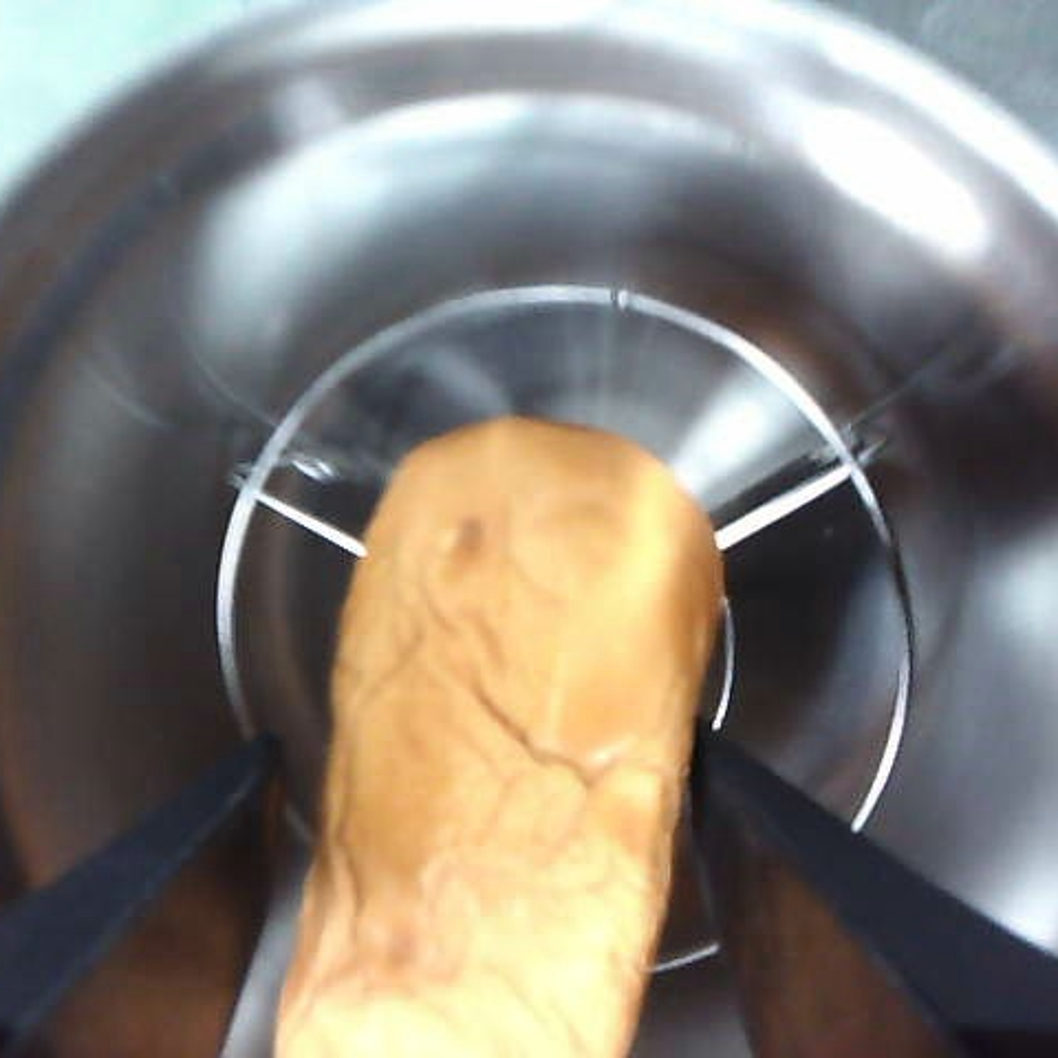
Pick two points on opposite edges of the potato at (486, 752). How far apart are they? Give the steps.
Real size: about 4.1 cm
Edges: (331, 725), (687, 787)
Size in the image = sqrt((687 - 331)^2 + (787 - 725)^2) = 361 px
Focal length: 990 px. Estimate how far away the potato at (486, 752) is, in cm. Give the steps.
Distance from the camera = focal length * real size / size in the image = 990 * 4.1 / 361 = 11.2 cm
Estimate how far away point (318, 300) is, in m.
0.152
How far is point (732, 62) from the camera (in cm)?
12.2
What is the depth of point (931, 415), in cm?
14.0
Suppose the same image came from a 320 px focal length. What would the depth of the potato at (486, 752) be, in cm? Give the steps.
Distance from the camera = focal length * real size / size in the image = 320 * 4.1 / 361 = 3.6 cm
